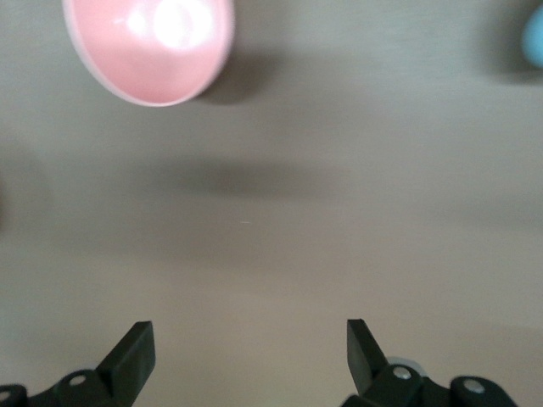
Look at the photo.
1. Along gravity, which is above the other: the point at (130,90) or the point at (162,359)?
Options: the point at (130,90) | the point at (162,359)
the point at (130,90)
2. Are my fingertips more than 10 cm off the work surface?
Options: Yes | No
Yes
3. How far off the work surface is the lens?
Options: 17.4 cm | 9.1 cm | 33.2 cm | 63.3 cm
33.2 cm
